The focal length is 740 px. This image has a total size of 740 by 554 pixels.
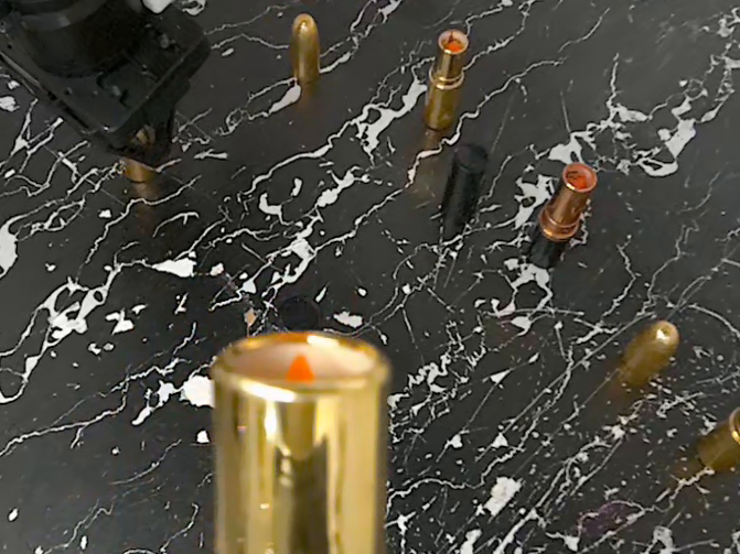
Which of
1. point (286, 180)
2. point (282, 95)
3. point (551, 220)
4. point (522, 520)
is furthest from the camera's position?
point (282, 95)

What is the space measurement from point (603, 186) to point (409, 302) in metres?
0.138

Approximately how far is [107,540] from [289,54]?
30.0 cm

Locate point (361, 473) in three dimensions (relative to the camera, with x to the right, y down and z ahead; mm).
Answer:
(-1, 16, 63)

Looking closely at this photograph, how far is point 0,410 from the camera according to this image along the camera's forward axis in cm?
35.9

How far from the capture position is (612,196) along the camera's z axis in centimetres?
44.7

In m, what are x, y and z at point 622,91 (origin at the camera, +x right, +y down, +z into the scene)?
(0.156, -0.108, 0.486)

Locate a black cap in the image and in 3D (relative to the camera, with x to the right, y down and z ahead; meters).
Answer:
[463, 181], at (0.047, -0.047, 0.402)

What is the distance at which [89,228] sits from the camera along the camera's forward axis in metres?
0.413

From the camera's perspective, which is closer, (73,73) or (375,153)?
(73,73)

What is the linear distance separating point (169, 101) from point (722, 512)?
1.029 feet

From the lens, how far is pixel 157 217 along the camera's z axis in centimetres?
41.9

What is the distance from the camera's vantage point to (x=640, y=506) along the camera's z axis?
361 mm

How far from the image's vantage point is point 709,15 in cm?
52.1

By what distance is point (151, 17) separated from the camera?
316mm

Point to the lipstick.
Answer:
(300, 479)

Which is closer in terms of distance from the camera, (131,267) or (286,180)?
(131,267)

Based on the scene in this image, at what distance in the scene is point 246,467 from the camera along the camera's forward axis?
6.2 centimetres

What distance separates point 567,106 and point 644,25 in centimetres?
8.9
